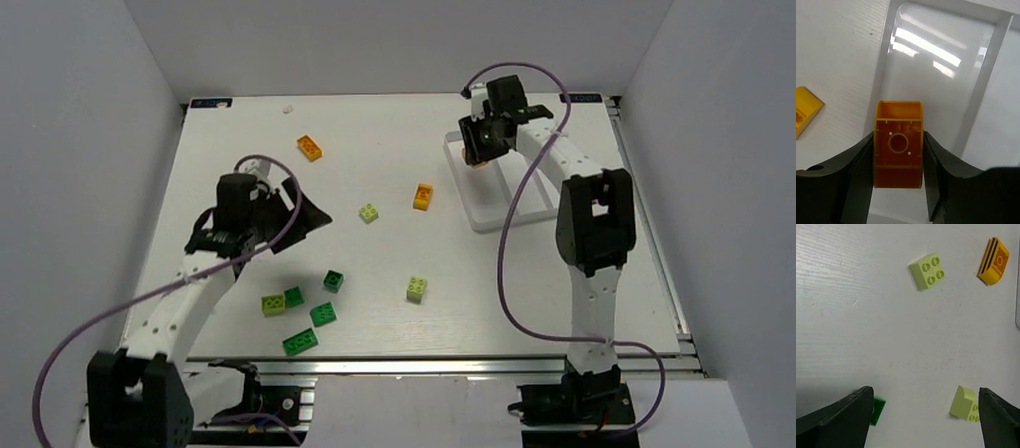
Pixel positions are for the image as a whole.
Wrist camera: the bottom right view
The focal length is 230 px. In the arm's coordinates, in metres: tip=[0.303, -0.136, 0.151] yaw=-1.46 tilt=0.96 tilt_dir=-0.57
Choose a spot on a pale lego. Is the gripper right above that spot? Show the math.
Pale lego: pixel (927, 271)
Going straight down, the gripper lands at: (846, 363)
Offset right in the image ≈ 0.094 m
Offset up in the image ≈ 0.103 m
Image right, in the arm's axes = (cos(yaw), sin(yaw)) = (cos(-1.46), sin(-1.46)) = (0.111, -0.994)
Image up, in the arm's axes = (-sin(yaw), cos(yaw)) = (0.994, 0.111)
Move = offset right · image right + offset up · image up = 0.094 · (0.111, -0.994) + 0.103 · (0.994, 0.111) = (0.113, -0.082) m
New position = tip + move = (0.303, -0.136) + (0.113, -0.082) = (0.416, -0.218) m
Length of the move = √(0.113² + (-0.082)²) = 0.140 m
Lined up (within 0.02 m)? 0.140 ≥ 0.02, so no
